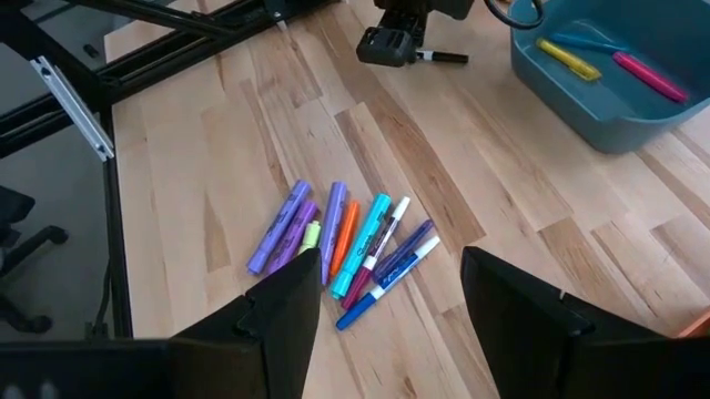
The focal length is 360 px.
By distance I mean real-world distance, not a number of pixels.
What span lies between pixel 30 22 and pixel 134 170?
0.715ft

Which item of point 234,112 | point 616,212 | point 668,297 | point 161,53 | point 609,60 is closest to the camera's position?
point 668,297

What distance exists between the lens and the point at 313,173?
448 millimetres

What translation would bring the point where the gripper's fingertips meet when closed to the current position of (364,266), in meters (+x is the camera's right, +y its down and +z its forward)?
(-0.008, 0.050, 0.265)

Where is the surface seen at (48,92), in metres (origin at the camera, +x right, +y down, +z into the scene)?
(-0.532, -0.183, 0.602)

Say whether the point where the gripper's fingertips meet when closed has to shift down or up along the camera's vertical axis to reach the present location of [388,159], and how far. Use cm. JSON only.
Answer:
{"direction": "up", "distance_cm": 6.8}

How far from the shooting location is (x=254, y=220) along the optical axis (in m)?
0.438

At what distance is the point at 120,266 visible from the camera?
1.475 ft

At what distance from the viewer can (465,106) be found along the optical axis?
0.442 m

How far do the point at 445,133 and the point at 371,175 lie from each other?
0.103m

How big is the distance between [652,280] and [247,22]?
0.617m

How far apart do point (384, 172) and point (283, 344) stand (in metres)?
0.365

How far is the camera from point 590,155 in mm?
383

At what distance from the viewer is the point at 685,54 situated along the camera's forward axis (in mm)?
375

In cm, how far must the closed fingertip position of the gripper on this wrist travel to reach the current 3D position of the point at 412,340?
26.6

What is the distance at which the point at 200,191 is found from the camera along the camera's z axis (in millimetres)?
474

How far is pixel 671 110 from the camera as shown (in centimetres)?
38.2

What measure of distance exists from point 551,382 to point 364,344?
31.1cm

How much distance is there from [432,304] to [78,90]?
1.955 ft

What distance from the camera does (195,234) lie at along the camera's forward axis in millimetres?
447

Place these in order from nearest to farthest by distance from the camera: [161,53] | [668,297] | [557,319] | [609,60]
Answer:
[557,319]
[668,297]
[609,60]
[161,53]

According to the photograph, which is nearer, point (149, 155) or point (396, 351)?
point (396, 351)

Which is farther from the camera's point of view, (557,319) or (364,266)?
(364,266)

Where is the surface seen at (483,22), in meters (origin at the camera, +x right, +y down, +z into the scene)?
(0.167, -0.244, 0.491)

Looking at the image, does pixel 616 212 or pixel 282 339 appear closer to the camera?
pixel 282 339

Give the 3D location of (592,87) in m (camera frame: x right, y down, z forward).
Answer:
(0.270, -0.132, 0.415)

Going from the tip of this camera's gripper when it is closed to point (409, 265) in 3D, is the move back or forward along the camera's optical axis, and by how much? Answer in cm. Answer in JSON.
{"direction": "forward", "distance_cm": 25.6}
